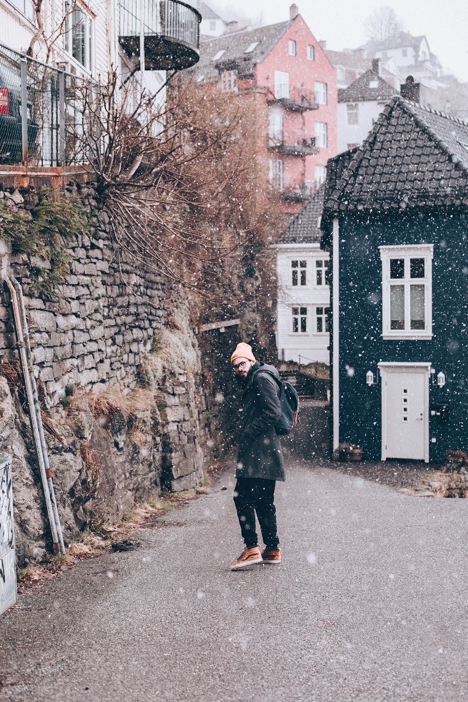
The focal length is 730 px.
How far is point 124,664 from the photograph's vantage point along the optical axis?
4.41m

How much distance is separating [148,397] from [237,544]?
193 inches

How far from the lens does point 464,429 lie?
54.3 feet

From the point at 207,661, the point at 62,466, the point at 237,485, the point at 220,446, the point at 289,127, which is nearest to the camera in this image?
the point at 207,661

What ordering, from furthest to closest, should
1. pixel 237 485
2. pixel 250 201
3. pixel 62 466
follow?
pixel 250 201
pixel 62 466
pixel 237 485

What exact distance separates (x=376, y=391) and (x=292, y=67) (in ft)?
99.0

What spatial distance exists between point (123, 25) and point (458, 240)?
374 inches

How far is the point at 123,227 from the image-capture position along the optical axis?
37.4 feet

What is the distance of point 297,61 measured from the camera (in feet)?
139

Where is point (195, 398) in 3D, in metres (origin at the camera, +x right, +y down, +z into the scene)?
(-0.93, 1.15, 17.45)

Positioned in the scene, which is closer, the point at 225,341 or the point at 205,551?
the point at 205,551

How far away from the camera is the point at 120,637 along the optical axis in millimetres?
4844

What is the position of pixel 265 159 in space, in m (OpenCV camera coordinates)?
(1.39, -8.45, 31.97)

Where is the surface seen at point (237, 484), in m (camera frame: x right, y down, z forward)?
(0.03, 1.17, 6.38)

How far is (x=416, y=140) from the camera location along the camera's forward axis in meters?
17.3

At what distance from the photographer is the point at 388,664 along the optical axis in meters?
4.34

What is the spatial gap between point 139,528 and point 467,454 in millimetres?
9990

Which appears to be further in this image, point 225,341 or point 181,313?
point 225,341

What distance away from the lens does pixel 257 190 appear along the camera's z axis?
85.8 ft

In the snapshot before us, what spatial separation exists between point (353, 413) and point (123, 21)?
1093 centimetres

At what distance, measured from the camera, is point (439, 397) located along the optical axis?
16.7 m

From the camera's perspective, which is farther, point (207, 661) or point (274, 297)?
point (274, 297)

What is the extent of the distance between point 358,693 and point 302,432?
1920 centimetres
